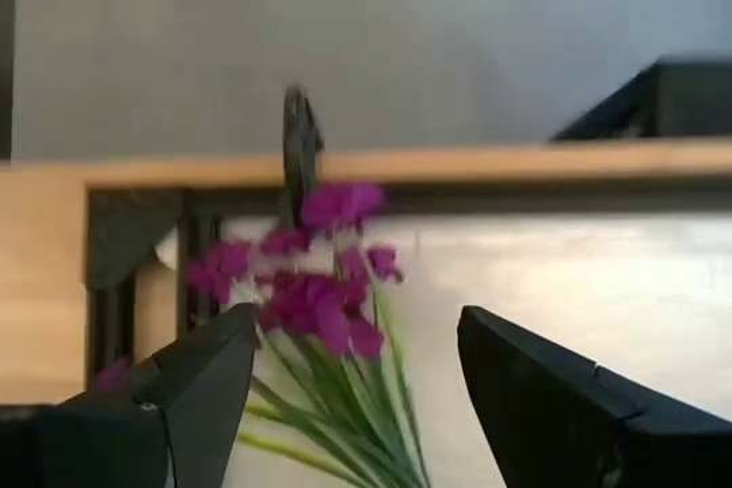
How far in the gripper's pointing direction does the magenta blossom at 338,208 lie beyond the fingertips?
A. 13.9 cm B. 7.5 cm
A

